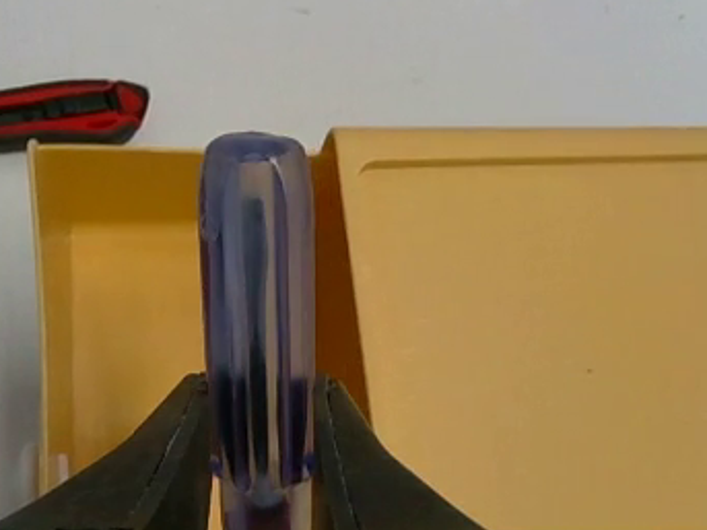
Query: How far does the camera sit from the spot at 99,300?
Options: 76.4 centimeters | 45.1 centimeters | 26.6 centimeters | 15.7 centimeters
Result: 26.6 centimeters
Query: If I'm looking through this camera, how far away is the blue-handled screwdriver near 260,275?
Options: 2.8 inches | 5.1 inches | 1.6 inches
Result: 5.1 inches
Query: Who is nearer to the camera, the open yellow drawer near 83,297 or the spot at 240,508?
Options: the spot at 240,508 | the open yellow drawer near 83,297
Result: the spot at 240,508
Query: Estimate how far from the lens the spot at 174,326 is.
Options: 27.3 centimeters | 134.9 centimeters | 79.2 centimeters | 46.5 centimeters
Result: 27.3 centimeters
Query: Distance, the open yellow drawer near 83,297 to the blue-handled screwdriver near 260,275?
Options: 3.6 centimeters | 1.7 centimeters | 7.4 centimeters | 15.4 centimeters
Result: 15.4 centimeters
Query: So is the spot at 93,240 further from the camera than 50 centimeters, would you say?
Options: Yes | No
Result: No
